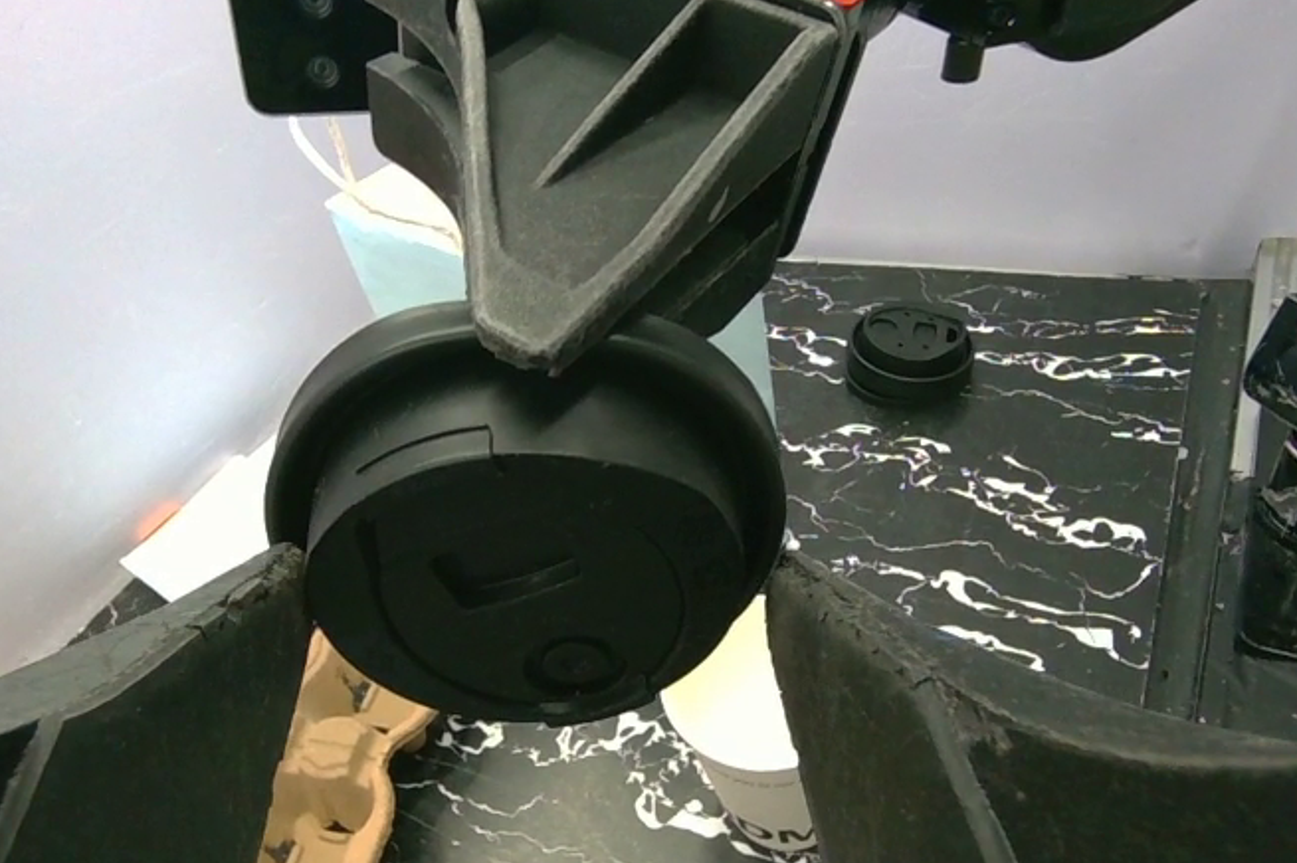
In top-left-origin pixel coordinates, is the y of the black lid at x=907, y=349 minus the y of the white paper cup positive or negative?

Negative.

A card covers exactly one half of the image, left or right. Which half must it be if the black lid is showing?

Left.

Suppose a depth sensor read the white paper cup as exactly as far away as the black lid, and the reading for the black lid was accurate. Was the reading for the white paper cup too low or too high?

Too high.

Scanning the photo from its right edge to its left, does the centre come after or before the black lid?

After.

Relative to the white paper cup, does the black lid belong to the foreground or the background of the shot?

The background.

